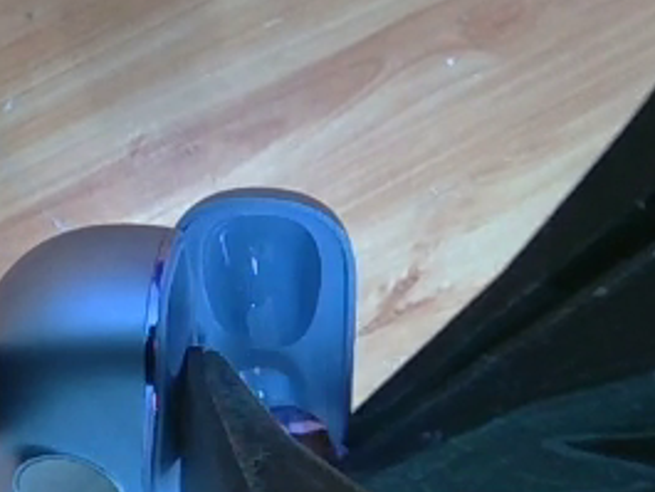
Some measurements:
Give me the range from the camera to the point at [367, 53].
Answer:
26.4 cm
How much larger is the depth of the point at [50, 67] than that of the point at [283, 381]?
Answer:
7.0 cm
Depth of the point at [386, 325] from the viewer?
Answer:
29.2 cm
